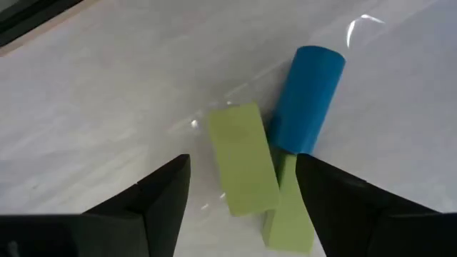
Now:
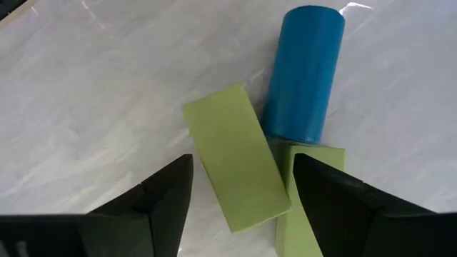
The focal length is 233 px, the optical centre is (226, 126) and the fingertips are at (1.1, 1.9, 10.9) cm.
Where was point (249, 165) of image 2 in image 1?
[252, 167]
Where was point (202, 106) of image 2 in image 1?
[221, 118]
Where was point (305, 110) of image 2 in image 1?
[303, 129]
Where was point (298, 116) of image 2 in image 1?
[297, 133]
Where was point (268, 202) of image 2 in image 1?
[264, 197]
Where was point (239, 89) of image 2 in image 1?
[253, 107]
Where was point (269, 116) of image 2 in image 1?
[274, 129]
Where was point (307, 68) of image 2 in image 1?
[308, 97]
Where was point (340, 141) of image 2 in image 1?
[328, 155]
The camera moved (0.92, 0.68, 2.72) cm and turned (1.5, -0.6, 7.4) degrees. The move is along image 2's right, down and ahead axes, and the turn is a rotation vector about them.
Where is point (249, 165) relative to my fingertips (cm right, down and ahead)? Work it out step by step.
Match in image 1: (252, 167)
Lens distortion: small
Without the rotation = (252, 167) rotated by (-1.5, 0.6, -7.4) degrees = (260, 169)
Shift in x = 260 - 249 = 11 px
Pixels from centre = 260 - 226 = 34 px
Depth = (focal length * move right - pixels from centre * move ahead) / shift = (233 * 0.92 - 34 * 2.72) / 11 = (214.36 - 92.48) / 11 = 121.88 / 11 = 11.1 cm
Right of the camera = (x - centre x) * depth / focal length = (249 - 226) * 11.1 / 233 = 1.1 cm
Down from the camera = (y - centre y) * depth / focal length = (165 - 126) * 11.1 / 233 = 1.9 cm
From the fingertips = (right, down, depth) - fingertips = (1.1, 1.9, 11.1) - (1.1, 1.9, 10.9) = (0.0, 0.0, 0.2) cm
Would closing now pinch that exact spot? yes
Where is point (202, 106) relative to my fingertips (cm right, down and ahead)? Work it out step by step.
Match in image 1: (221, 118)
Lens distortion: small
Without the rotation = (221, 118) rotated by (-1.5, 0.6, -7.4) degrees = (223, 125)
Shift in x = 223 - 202 = 21 px
Pixels from centre = 223 - 226 = -3 px
Depth = (focal length * move right - pixels from centre * move ahead) / shift = (233 * 0.92 - (-3) * 2.72) / 21 = (214.36 - (-8.16)) / 21 = 222.52 / 21 = 10.6 cm
Right of the camera = (x - centre x) * depth / focal length = (202 - 226) * 10.6 / 233 = -1.1 cm
Down from the camera = (y - centre y) * depth / focal length = (106 - 126) * 10.6 / 233 = -0.9 cm
From the fingertips = (right, down, depth) - fingertips = (-1.1, -0.9, 10.6) - (1.1, 1.9, 10.9) = (-2.2, -2.8, -0.3) cm
Would closing now pinch that exact spot? no
